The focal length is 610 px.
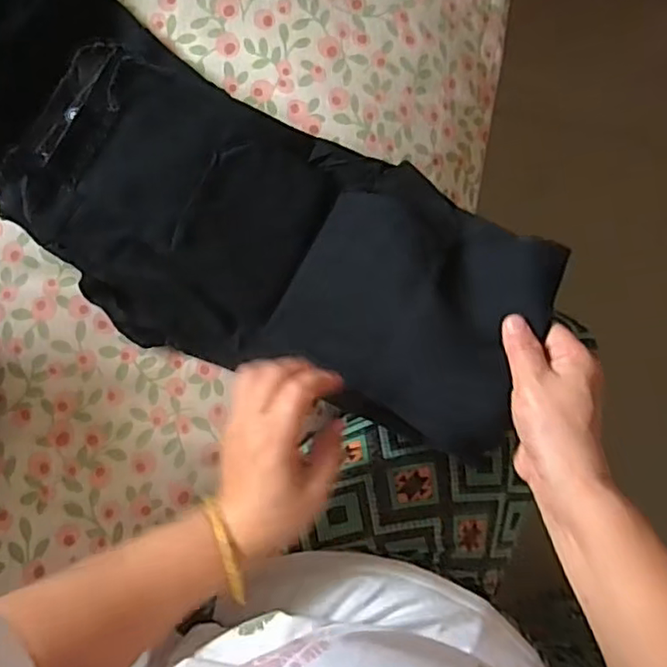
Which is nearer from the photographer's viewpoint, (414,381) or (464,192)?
(414,381)

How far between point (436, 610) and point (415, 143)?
0.386m

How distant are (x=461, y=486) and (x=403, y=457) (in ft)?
0.158

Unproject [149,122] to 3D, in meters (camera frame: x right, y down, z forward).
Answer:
(-0.149, -0.172, 0.459)

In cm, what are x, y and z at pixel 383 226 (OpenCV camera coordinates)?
(3.9, -9.0, 50.1)

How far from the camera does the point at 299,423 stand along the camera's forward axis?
15.47 inches

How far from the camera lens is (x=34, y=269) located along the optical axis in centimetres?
49.2

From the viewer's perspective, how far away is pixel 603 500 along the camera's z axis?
400mm

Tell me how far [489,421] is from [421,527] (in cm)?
10.6

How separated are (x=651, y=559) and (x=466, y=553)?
0.492ft

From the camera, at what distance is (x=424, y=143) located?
0.584 metres

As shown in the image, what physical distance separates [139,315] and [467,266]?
0.271m

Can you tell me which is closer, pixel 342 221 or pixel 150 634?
pixel 150 634

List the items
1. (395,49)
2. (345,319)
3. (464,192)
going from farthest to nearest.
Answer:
(464,192)
(395,49)
(345,319)

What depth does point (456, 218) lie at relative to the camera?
1.711 ft

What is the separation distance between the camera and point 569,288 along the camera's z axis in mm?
2239

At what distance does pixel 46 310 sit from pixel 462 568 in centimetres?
38.9

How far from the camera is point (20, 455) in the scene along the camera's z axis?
48.7 cm

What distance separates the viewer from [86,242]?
1.508ft

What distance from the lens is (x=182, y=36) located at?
19.97 inches

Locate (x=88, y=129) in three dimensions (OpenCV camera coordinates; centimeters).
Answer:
(-19.5, -16.3, 44.5)

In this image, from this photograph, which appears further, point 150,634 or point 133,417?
point 133,417

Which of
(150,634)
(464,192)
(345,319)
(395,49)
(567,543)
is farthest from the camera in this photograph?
(464,192)
